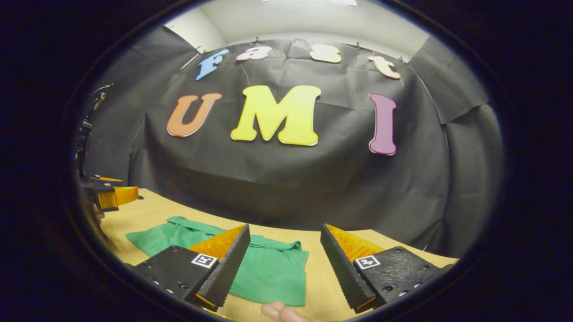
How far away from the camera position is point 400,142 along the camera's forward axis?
48.5 cm

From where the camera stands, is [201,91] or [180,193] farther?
[201,91]

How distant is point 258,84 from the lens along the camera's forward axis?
1.928ft

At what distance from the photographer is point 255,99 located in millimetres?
570

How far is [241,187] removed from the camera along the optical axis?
0.522m

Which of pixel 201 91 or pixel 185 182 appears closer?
pixel 185 182

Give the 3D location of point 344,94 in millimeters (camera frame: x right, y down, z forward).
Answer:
(262, -369, 545)

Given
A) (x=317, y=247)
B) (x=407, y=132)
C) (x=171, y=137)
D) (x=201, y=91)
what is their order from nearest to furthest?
1. (x=317, y=247)
2. (x=407, y=132)
3. (x=171, y=137)
4. (x=201, y=91)

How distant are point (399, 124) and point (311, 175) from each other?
1.647 feet

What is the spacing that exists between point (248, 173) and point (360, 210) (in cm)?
47.7

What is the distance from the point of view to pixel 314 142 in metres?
0.523

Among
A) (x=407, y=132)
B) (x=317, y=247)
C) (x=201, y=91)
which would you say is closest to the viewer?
(x=317, y=247)

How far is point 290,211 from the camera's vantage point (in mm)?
521

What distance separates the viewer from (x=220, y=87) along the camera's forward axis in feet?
1.983

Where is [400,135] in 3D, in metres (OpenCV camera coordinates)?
(0.511, -0.150, 0.485)

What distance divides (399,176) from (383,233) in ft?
0.979

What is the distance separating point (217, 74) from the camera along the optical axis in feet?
2.065

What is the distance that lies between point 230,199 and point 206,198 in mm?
123

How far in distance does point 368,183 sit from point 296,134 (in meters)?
0.363

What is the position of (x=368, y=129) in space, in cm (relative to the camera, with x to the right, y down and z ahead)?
(33.2, -16.5, 50.4)

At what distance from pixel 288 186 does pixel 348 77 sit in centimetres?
68.6

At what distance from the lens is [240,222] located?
505 millimetres
